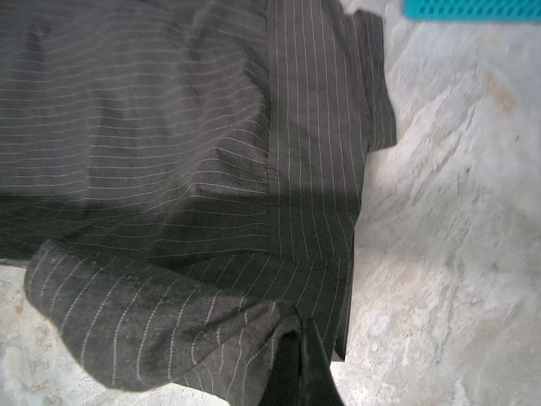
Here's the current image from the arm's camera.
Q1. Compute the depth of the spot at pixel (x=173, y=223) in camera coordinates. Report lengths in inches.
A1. I'd estimate 9.8 in.

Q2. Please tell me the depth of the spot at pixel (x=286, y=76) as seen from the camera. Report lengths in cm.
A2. About 27.2 cm from the camera.

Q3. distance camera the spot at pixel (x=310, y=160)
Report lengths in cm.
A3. About 24.8 cm from the camera.

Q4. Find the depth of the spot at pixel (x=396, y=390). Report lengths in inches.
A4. Its depth is about 8.0 in.

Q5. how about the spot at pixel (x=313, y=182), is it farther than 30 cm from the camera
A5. No.

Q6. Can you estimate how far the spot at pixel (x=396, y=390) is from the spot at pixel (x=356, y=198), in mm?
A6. Estimated: 175 mm.

